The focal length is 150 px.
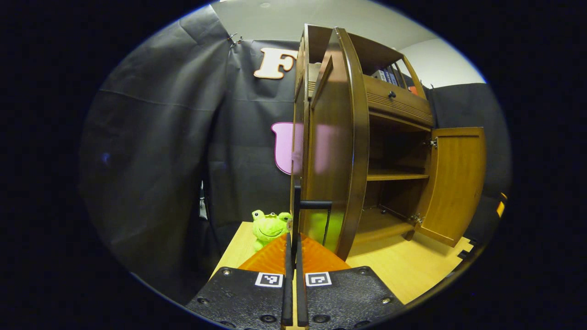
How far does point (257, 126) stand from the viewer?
2.265 ft

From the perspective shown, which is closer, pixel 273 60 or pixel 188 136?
pixel 188 136

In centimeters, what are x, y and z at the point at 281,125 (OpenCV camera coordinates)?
(-5.9, -23.9, 71.3)

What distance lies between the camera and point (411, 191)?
525mm

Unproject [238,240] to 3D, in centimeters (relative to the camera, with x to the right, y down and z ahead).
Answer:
(-24.5, 37.3, 54.7)

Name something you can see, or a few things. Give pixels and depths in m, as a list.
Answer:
- green frog toy [269, 227]: 0.438 m

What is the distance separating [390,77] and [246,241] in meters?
1.204

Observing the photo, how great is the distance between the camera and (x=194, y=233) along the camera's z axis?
48.5 cm

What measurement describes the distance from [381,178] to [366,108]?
327 mm

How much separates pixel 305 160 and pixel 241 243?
0.501 meters

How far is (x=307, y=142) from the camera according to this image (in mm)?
349

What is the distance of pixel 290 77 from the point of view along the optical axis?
0.689 metres

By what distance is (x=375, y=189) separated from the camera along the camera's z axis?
785 millimetres

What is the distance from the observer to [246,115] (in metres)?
0.670

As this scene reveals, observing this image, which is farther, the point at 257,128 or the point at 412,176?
the point at 257,128

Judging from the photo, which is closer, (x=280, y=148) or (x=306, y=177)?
(x=306, y=177)

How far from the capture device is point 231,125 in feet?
2.125

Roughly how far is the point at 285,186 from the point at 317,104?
0.550 m
